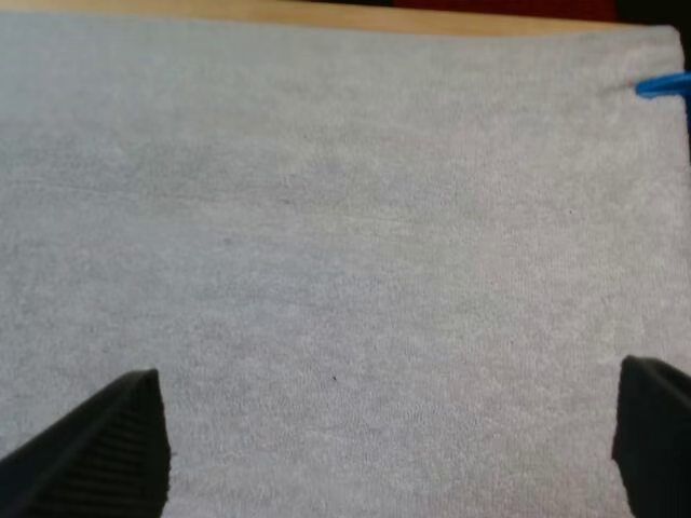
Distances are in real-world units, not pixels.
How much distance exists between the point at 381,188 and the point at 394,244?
0.050 metres

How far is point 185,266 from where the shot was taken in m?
0.458

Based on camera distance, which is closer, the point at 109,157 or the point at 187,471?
the point at 187,471

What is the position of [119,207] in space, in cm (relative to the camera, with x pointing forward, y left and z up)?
(48.9, 17.3, 4.6)

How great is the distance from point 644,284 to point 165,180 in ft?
1.131

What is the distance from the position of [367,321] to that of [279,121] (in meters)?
0.191

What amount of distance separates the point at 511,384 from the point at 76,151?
0.372 m

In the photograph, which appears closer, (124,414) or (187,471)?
(124,414)

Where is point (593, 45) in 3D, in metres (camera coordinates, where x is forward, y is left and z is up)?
(0.537, -0.194, 0.181)

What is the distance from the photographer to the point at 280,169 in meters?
0.497

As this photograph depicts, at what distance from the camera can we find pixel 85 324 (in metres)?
0.438

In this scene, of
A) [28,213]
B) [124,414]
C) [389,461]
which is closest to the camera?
[124,414]

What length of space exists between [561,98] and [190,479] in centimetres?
38.6

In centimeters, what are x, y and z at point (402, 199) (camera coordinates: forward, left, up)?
(47.7, -3.5, 5.1)

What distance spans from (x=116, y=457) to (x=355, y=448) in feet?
1.003

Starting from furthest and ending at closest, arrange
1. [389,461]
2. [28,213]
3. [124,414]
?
[28,213]
[389,461]
[124,414]

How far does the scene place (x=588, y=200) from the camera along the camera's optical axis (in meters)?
0.466

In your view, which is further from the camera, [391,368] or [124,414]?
[391,368]

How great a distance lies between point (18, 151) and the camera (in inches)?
20.58

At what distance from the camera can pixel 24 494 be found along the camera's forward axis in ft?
0.221

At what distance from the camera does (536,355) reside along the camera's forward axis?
1.329 ft

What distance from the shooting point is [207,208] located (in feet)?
1.586

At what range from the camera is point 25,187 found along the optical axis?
504 mm
